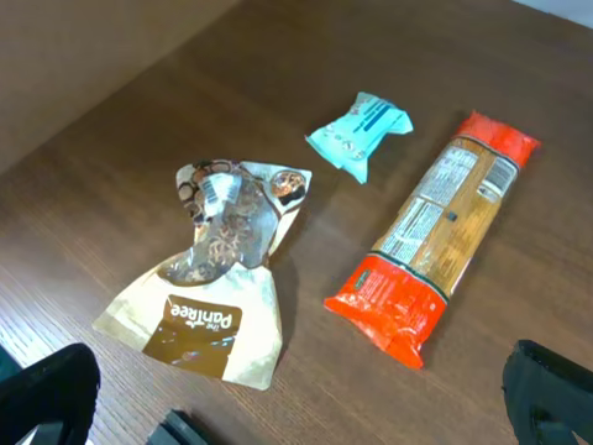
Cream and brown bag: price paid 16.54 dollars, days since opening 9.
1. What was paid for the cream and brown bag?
16.54 dollars
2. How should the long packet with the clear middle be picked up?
Gently around its middle, without bending it.
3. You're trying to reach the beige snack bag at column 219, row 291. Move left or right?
The answer is left.
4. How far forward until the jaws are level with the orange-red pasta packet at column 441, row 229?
Around 277 millimeters to go.
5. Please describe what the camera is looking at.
Three packages lie spread out on a dark brown wood-grain surface: a crumpled cream and brown bag, a small light-blue packet, and a long packet with red-orange ends. Dark gripper fingers show at the lower left and right edges.
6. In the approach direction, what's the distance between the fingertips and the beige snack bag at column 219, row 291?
Still 224 millimeters.
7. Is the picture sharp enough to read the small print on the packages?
No, the image is a little soft and the small print can't be read.
